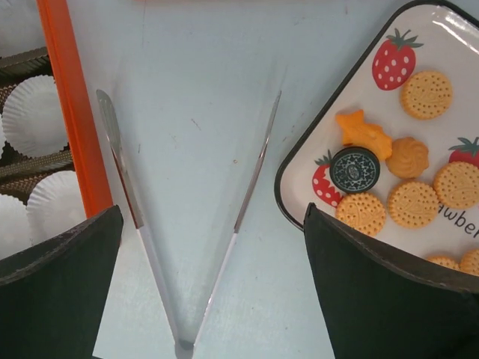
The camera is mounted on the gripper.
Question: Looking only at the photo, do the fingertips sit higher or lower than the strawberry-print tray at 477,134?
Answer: lower

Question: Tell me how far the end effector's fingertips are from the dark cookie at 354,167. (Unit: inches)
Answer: 8.3

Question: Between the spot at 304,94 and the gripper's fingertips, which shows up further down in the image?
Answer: the gripper's fingertips

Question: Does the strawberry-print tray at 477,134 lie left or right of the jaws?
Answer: right

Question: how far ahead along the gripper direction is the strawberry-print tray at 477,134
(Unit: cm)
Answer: 15.7

